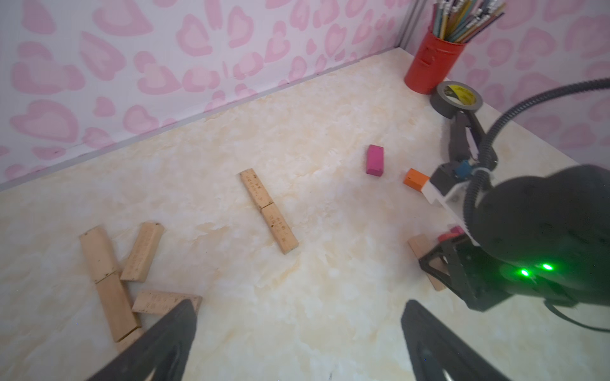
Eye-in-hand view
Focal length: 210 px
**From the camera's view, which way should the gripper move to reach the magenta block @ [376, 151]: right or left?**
right

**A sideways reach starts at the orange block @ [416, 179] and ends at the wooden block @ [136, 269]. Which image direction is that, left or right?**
left

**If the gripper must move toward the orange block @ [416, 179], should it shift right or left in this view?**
right

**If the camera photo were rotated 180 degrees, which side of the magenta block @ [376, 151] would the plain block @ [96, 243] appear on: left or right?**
right

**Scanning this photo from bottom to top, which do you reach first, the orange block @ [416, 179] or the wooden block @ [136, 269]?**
the wooden block

